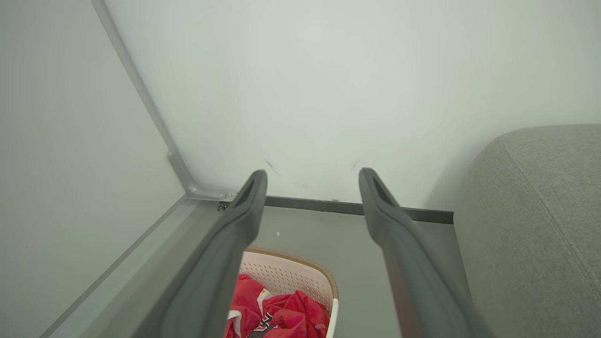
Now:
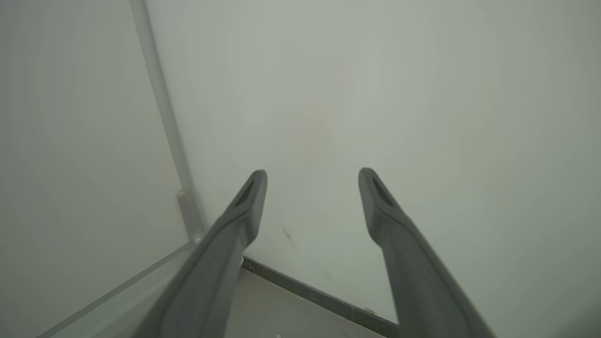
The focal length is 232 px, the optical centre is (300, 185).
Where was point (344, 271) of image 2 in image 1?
[316, 180]
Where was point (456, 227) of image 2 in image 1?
[383, 139]
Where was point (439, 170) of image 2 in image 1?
[371, 102]
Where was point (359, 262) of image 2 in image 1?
[325, 172]
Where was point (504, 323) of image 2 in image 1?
[414, 193]
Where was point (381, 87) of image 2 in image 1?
[329, 43]
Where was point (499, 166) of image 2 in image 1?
[405, 95]
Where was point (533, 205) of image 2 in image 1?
[425, 118]
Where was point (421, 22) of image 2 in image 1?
out of view
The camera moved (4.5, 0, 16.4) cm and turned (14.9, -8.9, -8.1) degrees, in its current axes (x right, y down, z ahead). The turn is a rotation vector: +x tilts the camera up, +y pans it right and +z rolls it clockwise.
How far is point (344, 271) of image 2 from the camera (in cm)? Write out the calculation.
Same point in image 1: (316, 180)
Lens distortion: small
Corrected for the turn = (316, 180) rotated by (-14.9, 8.9, 8.1) degrees = (350, 247)
Shift in y = 247 - 271 = -24 px
Pixels from centre = 247 - 185 = 62 px
Depth = (focal length * move down - pixels from centre * move ahead) / shift = (232 * 0 - 62 * 16.4) / (-24) = (0 - 1016.8) / (-24) = -1016.8 / (-24) = 42.4 cm
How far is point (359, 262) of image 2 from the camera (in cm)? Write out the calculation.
Same point in image 1: (325, 172)
Lens distortion: small
Corrected for the turn = (325, 172) rotated by (-14.9, 8.9, 8.1) degrees = (361, 240)
Shift in y = 240 - 262 = -22 px
Pixels from centre = 240 - 185 = 55 px
Depth = (focal length * move down - pixels from centre * move ahead) / shift = (232 * 0 - 55 * 16.4) / (-22) = (0 - 902) / (-22) = -902 / (-22) = 41.0 cm
